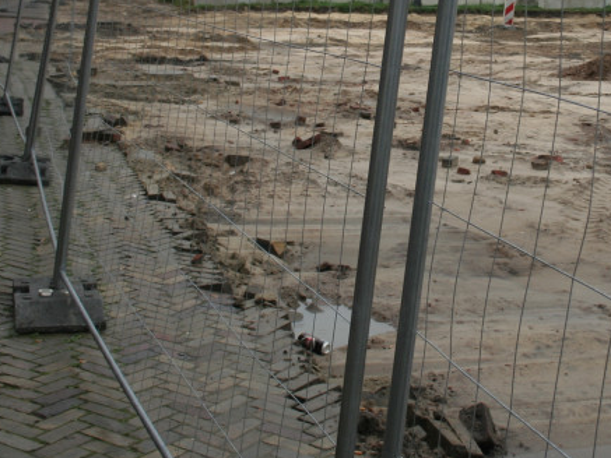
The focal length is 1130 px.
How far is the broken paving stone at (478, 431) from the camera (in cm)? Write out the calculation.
Opposite edges: (466, 406), (496, 451)
Actual size ≈ 20.7 cm
Apparent size = √((496 − 466)² + (451 − 406)²) = 54 px
Distance = focal length × actual size / apparent size = 1130 × 20.7 / 54 = 433.2 cm
